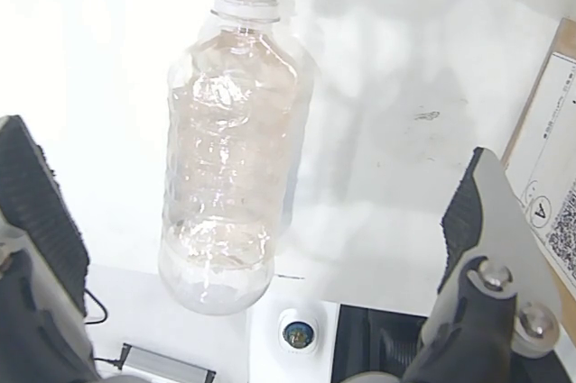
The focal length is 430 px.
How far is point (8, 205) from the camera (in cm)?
8.9
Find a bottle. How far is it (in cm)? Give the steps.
Location: (236, 85)
Edge pixels: (169, 137), (290, 144)
Size in pixels = √((290 − 169)² + (144 − 137)²) = 121 px
Actual size ≈ 5.7 cm
Depth = focal length × actual size / size in pixels = 430 × 5.7 / 121 = 20.3 cm
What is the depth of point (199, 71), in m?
0.191
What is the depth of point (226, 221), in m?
0.215
